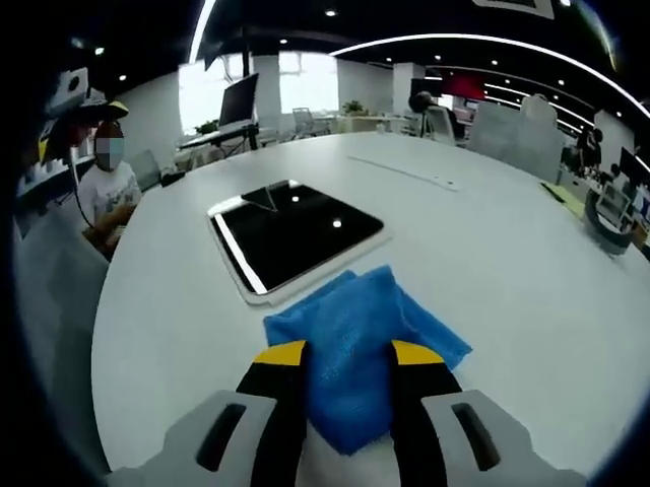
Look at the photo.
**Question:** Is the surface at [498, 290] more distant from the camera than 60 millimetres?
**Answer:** Yes

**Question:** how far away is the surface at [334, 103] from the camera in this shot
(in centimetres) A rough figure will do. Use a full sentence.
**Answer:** The range from the camera to the surface at [334, 103] is 456 centimetres.

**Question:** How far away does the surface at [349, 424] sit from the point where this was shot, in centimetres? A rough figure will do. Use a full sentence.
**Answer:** The distance between the lens and the surface at [349, 424] is 7 centimetres.

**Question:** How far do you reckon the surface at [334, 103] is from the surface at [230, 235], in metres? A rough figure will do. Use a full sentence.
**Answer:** Measured in 3D, the distance from the surface at [334, 103] to the surface at [230, 235] is 5.70 metres.

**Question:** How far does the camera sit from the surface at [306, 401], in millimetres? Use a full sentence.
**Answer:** The camera sees the surface at [306, 401] at a depth of 77 millimetres.

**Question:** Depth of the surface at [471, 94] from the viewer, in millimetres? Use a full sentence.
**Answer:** The depth of the surface at [471, 94] is 1738 millimetres.

